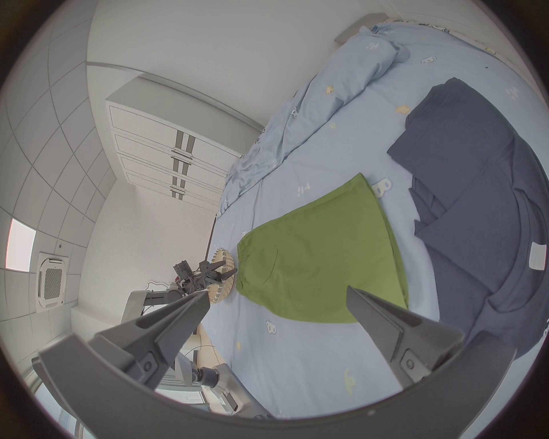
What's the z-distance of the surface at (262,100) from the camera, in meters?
Roughly 1.23 meters.
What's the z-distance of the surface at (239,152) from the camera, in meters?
Roughly 1.32 meters.
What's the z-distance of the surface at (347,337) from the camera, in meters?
Roughly 0.19 meters.
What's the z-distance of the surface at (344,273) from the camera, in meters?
Roughly 0.23 meters.
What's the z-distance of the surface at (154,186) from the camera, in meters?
Roughly 1.92 meters.
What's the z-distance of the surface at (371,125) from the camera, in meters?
Roughly 0.28 meters.
